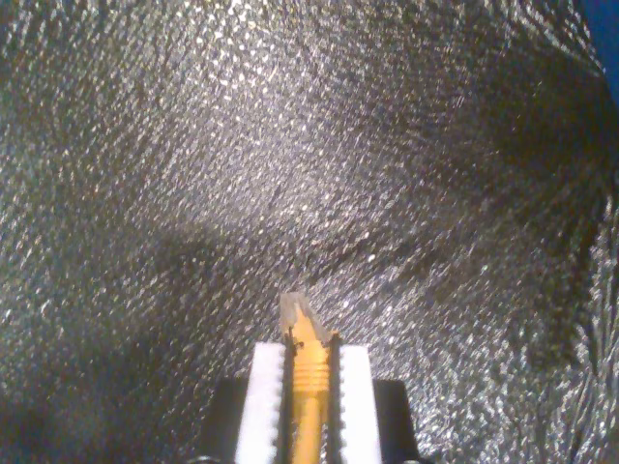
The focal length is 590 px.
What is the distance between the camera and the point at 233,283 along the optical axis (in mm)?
379

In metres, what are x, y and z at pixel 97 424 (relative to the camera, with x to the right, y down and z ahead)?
(-0.134, 0.119, 0.362)

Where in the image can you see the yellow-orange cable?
(307, 407)

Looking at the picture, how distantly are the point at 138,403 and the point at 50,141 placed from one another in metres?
0.178

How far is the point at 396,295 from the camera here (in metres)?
0.384

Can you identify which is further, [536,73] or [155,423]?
[536,73]

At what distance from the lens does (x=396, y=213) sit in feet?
1.293

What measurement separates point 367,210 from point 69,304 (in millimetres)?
199

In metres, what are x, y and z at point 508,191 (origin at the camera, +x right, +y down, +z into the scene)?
(0.130, -0.026, 0.402)

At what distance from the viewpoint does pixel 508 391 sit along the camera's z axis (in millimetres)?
380

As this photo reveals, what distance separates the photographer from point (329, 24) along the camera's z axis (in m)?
0.409

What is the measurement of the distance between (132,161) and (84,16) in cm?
10.4

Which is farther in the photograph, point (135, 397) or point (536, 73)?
point (536, 73)

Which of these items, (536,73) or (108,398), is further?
(536,73)

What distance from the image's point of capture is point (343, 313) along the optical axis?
1.246 feet

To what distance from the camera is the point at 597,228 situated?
1.318 ft

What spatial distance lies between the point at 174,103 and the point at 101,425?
0.209m

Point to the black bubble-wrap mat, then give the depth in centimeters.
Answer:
(291, 145), 39.6 centimeters

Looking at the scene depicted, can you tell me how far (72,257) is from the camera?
1.236 feet
